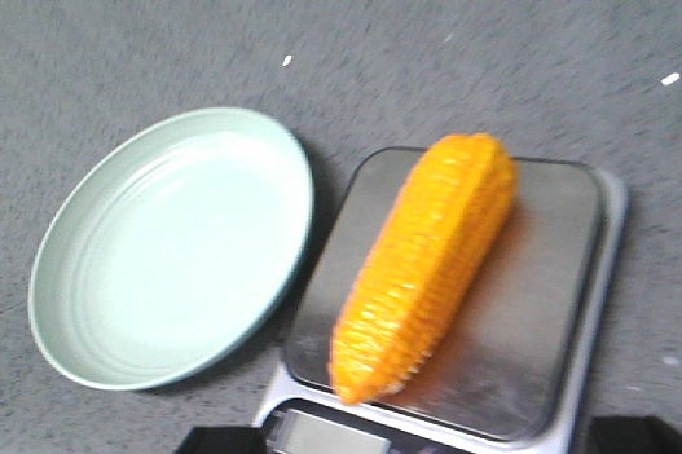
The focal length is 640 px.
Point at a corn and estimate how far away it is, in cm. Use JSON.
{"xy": [456, 199], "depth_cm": 27.6}
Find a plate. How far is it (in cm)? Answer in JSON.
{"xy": [171, 251], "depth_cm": 41.8}
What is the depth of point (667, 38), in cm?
37.4
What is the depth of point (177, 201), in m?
0.43
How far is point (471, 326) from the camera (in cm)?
29.6
